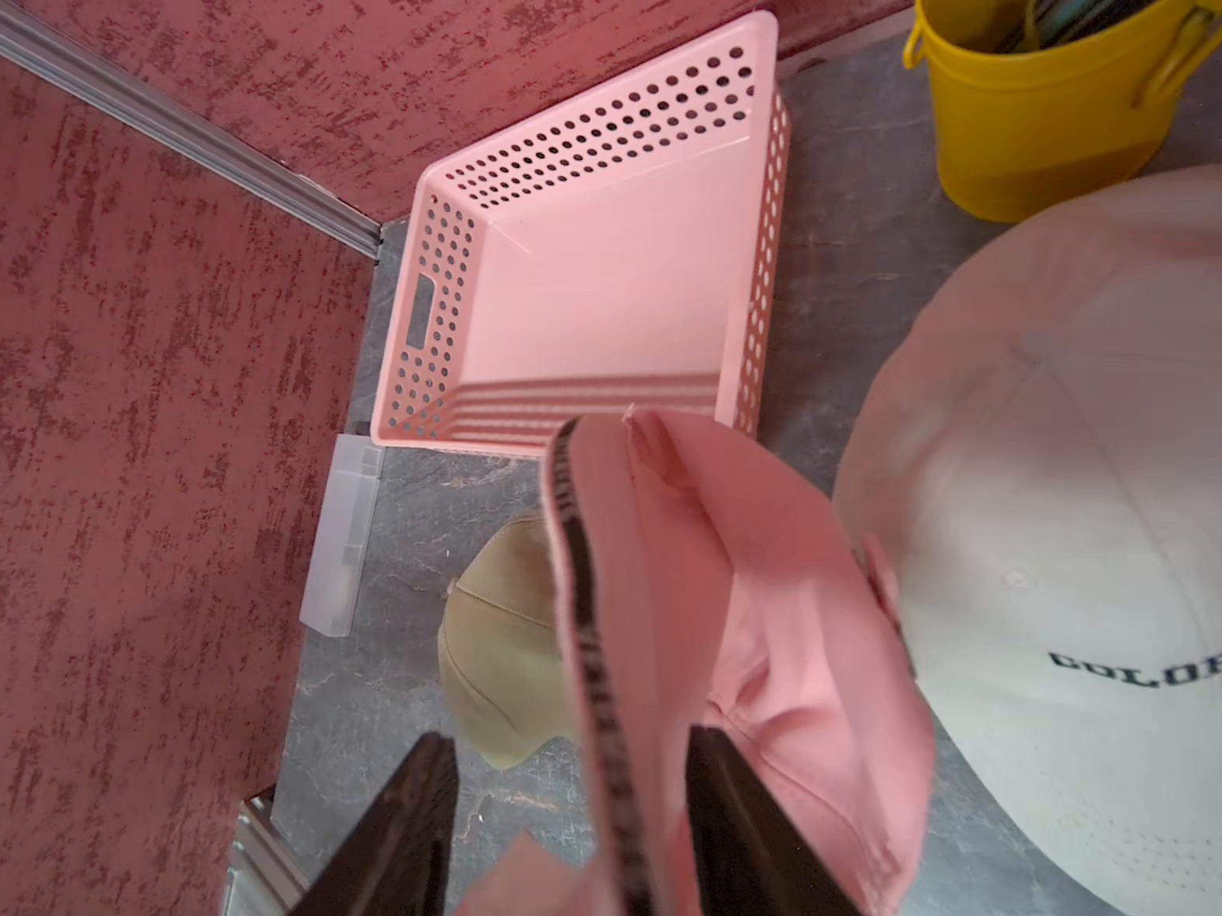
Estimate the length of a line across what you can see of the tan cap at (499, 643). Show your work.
Physical size ≈ 15.3 cm
Edges: (486, 545), (515, 764)
Size in the image = √((515 - 486)² + (764 - 545)²) = 221 px
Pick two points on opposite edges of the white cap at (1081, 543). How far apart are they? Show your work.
Physical size ≈ 25.9 cm
Edges: (1081, 199), (1081, 882)
Size in the image = 882 - 199 = 683 px
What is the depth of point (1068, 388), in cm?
16.8
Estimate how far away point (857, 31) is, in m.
0.364
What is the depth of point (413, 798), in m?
0.077
